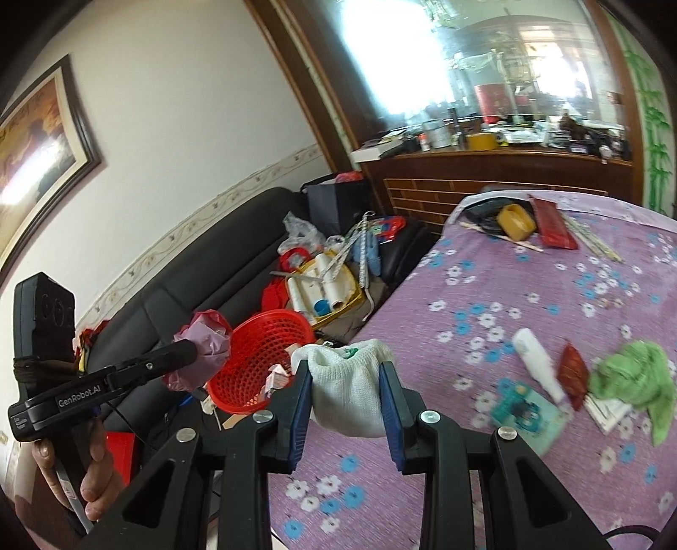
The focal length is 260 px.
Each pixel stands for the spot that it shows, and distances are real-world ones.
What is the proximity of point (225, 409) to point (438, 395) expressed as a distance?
29.2 centimetres

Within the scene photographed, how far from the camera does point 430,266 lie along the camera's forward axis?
1.459 feet

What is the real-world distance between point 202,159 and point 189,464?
1.53m

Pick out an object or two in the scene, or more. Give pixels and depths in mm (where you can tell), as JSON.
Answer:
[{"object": "yellow block", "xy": [514, 222], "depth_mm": 385}, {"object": "black sofa", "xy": [203, 271], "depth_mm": 1089}, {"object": "small red packet", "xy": [572, 372]}, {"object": "white tube", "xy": [538, 360], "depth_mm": 220}, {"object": "green rag", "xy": [635, 381]}, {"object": "bunched white cloth", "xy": [347, 381], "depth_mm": 109}]

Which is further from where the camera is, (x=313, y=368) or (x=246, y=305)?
(x=246, y=305)

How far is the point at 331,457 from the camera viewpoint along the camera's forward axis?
0.26 m

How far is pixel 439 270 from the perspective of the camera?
16.79 inches

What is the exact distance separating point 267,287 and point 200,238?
1.492 feet

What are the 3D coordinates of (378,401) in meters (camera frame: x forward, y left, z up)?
(0.110, -0.016, -0.046)

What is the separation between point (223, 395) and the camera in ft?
1.25

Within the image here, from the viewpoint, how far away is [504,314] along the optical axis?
1.018ft

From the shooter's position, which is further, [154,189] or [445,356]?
[154,189]

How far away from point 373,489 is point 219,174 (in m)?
1.52

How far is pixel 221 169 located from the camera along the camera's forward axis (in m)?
1.21

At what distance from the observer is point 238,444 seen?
6.4 centimetres

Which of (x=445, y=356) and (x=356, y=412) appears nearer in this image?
(x=356, y=412)

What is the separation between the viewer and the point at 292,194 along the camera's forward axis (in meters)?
1.29

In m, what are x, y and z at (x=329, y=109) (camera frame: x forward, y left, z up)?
(1.196, 0.075, 1.082)
